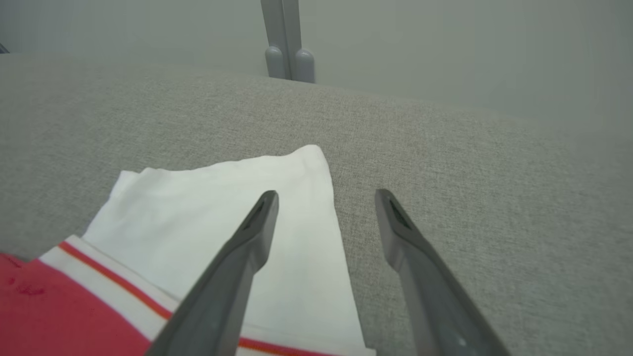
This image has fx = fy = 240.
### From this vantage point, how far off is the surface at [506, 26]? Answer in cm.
37.2 cm.

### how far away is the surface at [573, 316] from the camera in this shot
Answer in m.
0.121 m.

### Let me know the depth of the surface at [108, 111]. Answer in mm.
208 mm.

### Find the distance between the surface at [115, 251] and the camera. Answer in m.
0.135 m.

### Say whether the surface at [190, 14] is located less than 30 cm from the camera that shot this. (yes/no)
No.

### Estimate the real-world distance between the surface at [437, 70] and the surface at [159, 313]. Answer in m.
0.524 m.

